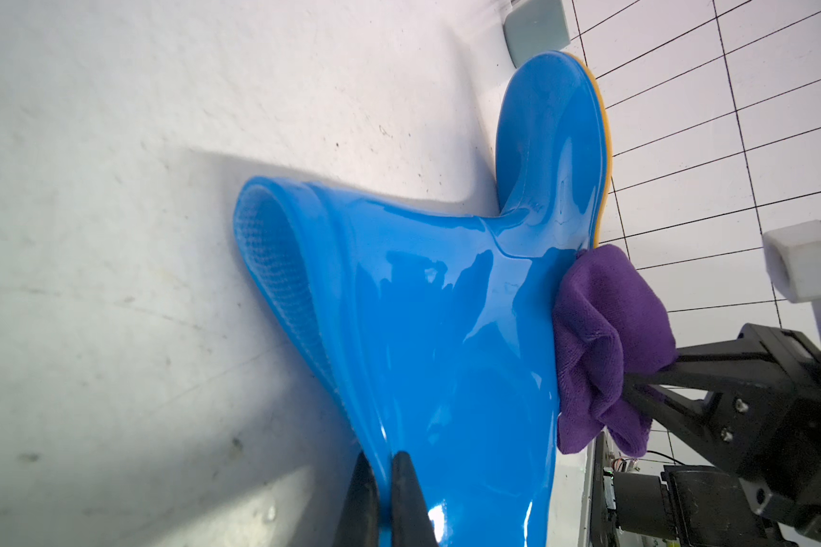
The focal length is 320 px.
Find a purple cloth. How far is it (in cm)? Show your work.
Position in the image: (613, 331)
Edge pixels: (611, 245), (619, 447)
Apparent size = √((619 - 611)² + (447 - 245)²) = 202 px
Physical size ≈ 12.8 cm
Depth = focal length · physical size / apparent size = 320 · 12.8 / 202 = 20.3 cm
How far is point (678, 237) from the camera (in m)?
0.559
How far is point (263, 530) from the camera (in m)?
0.078
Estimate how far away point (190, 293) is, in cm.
7.2
